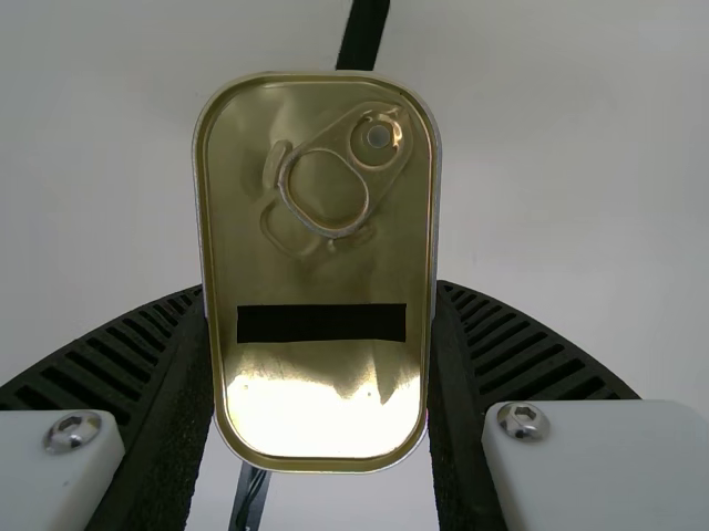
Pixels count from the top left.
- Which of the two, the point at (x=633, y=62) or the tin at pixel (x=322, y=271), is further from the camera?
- the point at (x=633, y=62)
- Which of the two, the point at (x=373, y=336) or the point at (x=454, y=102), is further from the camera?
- the point at (x=454, y=102)
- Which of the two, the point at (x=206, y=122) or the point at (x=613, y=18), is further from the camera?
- the point at (x=613, y=18)
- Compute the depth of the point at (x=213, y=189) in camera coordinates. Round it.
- about 9 cm
